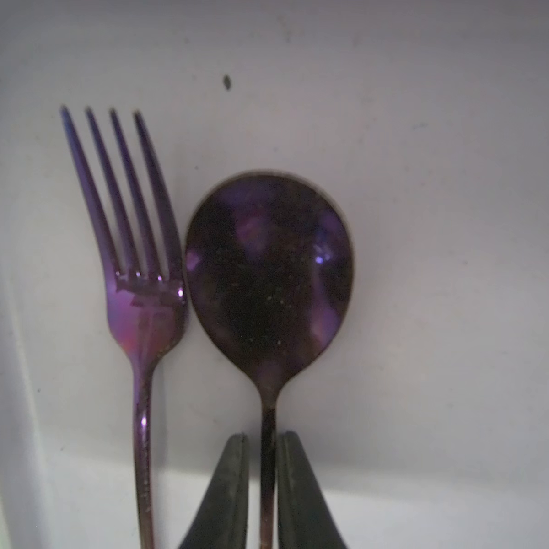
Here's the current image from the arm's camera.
<question>If someone pokes the left side of the purple spoon at column 268, row 275 from the camera's perspective, does it slide farther or closer with respect to the purple fork at column 140, row 294?</question>
<answer>farther</answer>
<question>If this image were mirrored top-to-bottom, would the purple fork at column 140, row 294 then be to the left or right of the purple spoon at column 268, row 275?</question>
<answer>left</answer>
